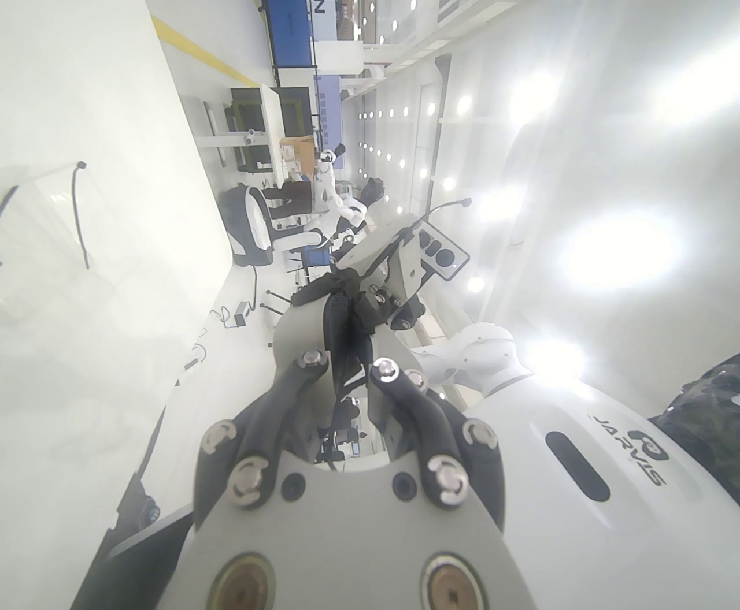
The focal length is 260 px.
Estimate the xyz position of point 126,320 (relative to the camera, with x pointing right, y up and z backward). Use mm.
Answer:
(-263, -21, -296)

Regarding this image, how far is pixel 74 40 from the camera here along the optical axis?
0.890ft

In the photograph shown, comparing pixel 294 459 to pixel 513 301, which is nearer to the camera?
pixel 294 459

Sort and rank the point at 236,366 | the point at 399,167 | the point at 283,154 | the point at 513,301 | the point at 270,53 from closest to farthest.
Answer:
the point at 283,154
the point at 236,366
the point at 513,301
the point at 270,53
the point at 399,167

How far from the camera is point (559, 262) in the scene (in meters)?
3.610

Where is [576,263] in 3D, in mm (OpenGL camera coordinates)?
(2929, 530, -3431)

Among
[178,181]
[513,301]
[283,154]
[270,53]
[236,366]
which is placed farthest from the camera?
[270,53]

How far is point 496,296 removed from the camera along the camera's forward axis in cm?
458.0

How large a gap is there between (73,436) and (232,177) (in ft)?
9.661

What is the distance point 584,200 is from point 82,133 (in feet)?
14.780

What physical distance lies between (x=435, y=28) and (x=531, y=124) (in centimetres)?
262.9

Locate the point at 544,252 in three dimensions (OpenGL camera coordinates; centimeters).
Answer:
(275.7, 74.4, -377.4)

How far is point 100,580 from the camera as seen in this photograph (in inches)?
17.72

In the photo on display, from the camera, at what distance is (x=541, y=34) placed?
3365 millimetres

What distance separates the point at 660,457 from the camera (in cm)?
26.9

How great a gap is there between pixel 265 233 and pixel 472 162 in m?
4.100

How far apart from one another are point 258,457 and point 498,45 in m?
5.898

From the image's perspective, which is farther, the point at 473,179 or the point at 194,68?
the point at 473,179

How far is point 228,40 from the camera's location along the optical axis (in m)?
2.943

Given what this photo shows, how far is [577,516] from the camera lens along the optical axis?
0.258 meters

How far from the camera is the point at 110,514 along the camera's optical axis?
24.9 cm

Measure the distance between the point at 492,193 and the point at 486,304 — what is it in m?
1.921

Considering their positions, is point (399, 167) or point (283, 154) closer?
point (283, 154)
